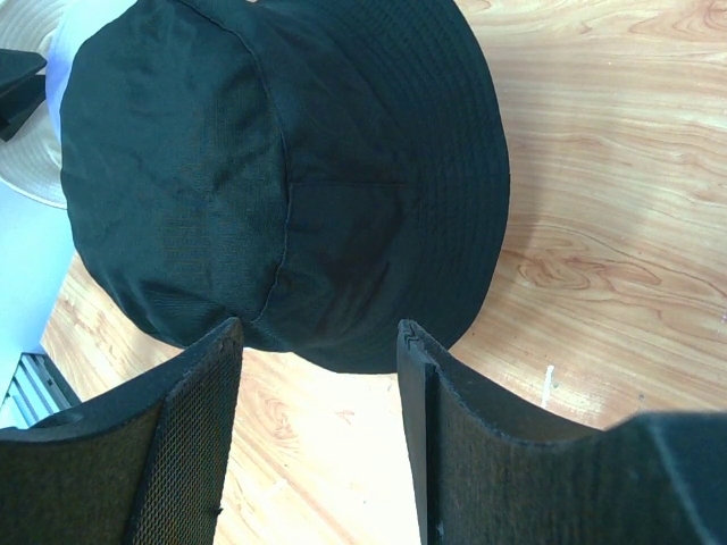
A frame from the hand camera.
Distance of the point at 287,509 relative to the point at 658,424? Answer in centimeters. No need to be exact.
Estimated: 42 cm.
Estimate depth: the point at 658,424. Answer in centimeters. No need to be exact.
3 cm or so.
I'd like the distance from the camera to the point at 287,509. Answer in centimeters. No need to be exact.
The camera is 40 cm from the point at 287,509.
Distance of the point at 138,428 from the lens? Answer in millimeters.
I'd say 71 mm.
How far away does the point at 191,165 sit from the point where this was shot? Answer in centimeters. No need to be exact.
Close to 18 cm.
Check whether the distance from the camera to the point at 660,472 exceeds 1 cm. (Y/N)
Y
